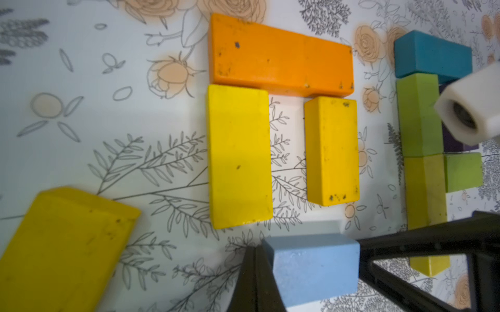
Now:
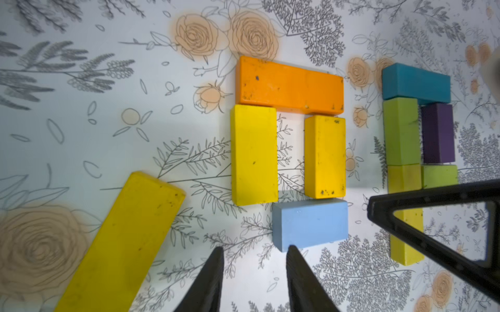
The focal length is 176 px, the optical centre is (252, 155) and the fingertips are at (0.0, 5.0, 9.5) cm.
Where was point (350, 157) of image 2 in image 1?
[361, 150]
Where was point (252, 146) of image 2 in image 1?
[234, 142]
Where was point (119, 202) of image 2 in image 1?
[17, 240]
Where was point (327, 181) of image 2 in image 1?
[336, 183]
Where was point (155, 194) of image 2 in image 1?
[81, 223]
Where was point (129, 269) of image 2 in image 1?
out of view
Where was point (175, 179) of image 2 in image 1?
[126, 194]
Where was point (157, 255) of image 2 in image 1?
[101, 307]
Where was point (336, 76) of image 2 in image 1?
[343, 45]
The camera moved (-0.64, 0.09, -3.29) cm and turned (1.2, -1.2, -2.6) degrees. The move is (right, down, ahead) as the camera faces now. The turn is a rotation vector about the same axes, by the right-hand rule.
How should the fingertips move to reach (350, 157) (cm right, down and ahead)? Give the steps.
In image 1: (361, 150)
Lens distortion: small
Corrected for the turn = (361, 150) rotated by (-1.2, 1.2, 2.6) degrees = (366, 159)
Parallax in x = 366 - 350 = 16 px
Pixels from centre = 366 - 252 = 114 px
Depth = (focal length · move right - pixels from centre · move ahead) / parallax = (176 · (-0.64) - 114 · (-3.29)) / 16 = (-112.64 - (-375.06)) / 16 = 262.42 / 16 = 16.4 cm
Right of the camera = (x - centre x) · depth / focal length = (350 - 252) · 16.4 / 176 = 9.1 cm
Down from the camera = (y - centre y) · depth / focal length = (157 - 155) · 16.4 / 176 = 0.2 cm
From the fingertips = (right, down, depth) - fingertips = (9.1, 0.2, 16.4) - (0.0, 5.0, 9.5) = (9.1, -4.8, 6.9) cm
Would closing now pinch that exact spot? no
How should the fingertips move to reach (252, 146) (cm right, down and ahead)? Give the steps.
In image 1: (234, 142)
Lens distortion: small
Corrected for the turn = (234, 142) rotated by (-1.2, 1.2, 2.6) degrees = (238, 145)
Parallax in x = 238 - 252 = -14 px
Pixels from centre = 238 - 252 = -14 px
Depth = (focal length · move right - pixels from centre · move ahead) / parallax = (176 · (-0.64) - (-14) · (-3.29)) / (-14) = (-112.64 - 46.06) / (-14) = -158.7 / (-14) = 11.3 cm
Right of the camera = (x - centre x) · depth / focal length = (252 - 252) · 11.3 / 176 = 0.0 cm
Down from the camera = (y - centre y) · depth / focal length = (146 - 155) · 11.3 / 176 = -0.6 cm
From the fingertips = (right, down, depth) - fingertips = (0.0, -0.6, 11.3) - (0.0, 5.0, 9.5) = (0.0, -5.6, 1.8) cm
Would closing now pinch that exact spot? no
